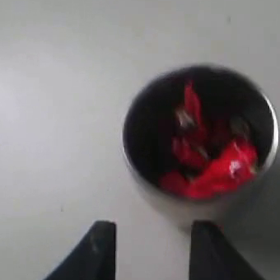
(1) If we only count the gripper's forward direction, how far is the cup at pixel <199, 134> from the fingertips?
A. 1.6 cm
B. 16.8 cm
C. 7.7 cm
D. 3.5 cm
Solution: C
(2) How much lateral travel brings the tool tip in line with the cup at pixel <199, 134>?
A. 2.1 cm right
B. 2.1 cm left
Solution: A
